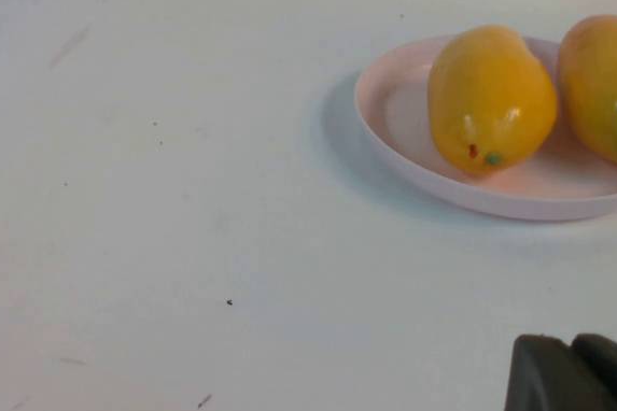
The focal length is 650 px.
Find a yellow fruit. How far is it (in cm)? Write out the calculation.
Position in the image: (492, 93)
Edge pixels: (430, 122), (549, 74)
Size in pixels = √((549 − 430)² + (122 − 74)²) = 128 px
True size ≈ 6.5 cm
Distance = focal length × true size / size in pixels = 650 × 6.5 / 128 = 33.0 cm
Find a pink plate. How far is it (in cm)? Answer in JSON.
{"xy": [566, 183], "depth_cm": 34.8}
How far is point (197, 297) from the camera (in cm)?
28.5
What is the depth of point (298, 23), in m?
0.500
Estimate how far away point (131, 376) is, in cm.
25.4
